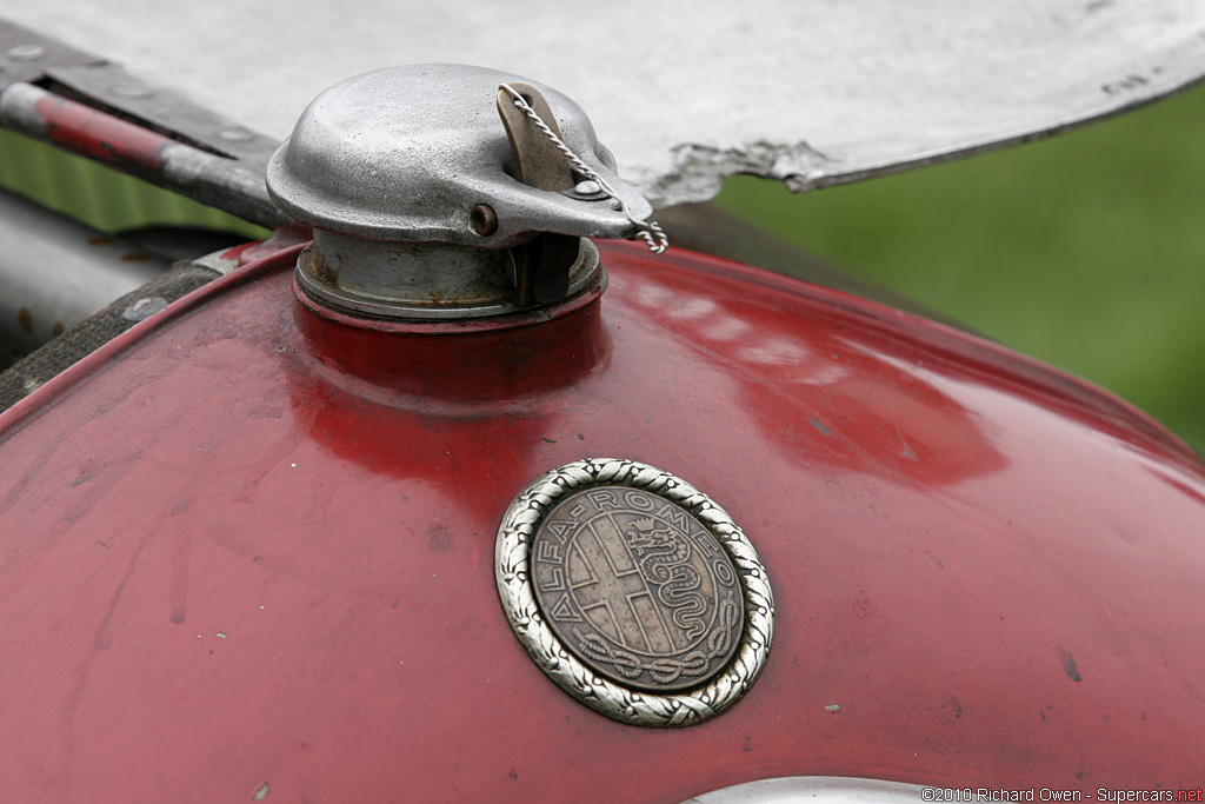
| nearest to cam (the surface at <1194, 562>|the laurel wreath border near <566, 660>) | the laurel wreath border near <566, 660> |
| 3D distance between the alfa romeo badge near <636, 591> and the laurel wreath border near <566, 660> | 25 mm |
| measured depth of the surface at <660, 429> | 441 mm |
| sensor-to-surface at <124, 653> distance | 378 mm |
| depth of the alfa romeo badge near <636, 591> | 396 mm |
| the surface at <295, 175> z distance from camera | 416 mm |
